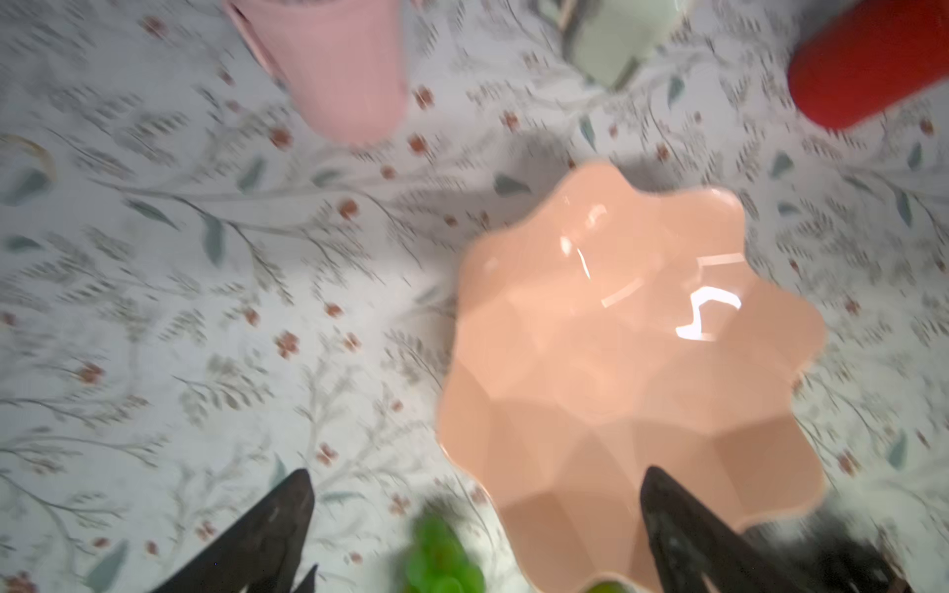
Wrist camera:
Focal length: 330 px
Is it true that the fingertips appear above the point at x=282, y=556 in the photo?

yes

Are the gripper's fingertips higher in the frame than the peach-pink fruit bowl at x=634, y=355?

no

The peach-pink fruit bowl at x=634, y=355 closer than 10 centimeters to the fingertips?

no

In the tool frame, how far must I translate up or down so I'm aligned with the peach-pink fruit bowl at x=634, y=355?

down: 7.0 centimeters

